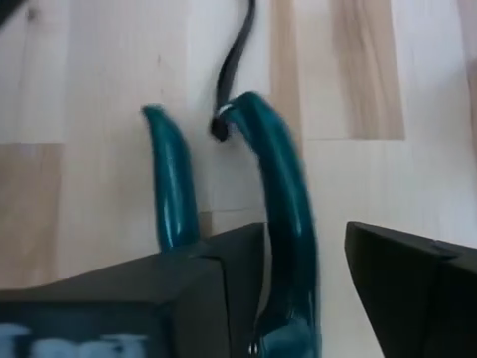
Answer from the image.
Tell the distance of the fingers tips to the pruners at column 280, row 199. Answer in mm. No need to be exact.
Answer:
16 mm.
